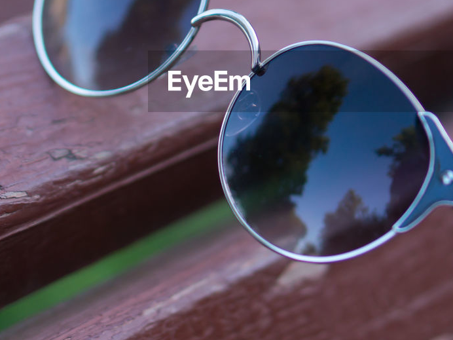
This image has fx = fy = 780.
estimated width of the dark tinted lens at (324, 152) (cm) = 5.0
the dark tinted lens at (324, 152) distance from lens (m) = 0.191
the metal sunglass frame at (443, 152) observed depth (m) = 0.180
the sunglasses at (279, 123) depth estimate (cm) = 19.3
